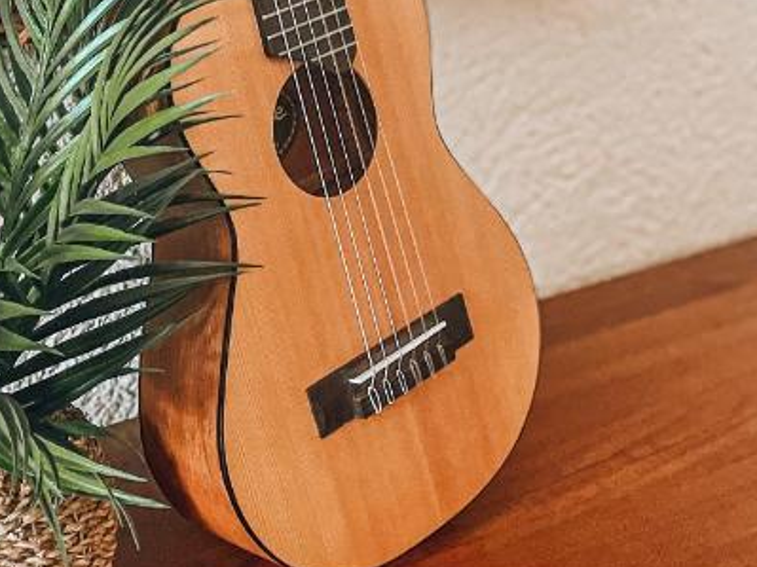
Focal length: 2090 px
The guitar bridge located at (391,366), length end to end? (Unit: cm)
roughly 9.1 centimetres

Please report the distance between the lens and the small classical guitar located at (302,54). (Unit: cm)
roughly 101.6 centimetres

